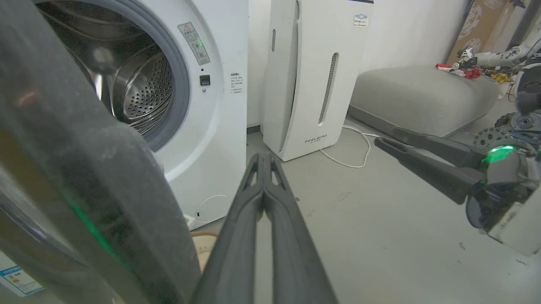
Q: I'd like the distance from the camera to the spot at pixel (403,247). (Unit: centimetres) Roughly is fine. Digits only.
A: 67
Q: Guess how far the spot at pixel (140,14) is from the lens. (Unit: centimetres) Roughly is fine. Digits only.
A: 34
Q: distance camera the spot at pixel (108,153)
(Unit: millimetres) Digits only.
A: 76
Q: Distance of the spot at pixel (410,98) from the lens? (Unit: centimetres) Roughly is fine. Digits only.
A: 115
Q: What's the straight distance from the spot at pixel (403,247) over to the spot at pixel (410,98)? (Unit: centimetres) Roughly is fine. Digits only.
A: 86
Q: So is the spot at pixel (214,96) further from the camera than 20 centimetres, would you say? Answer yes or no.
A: Yes.
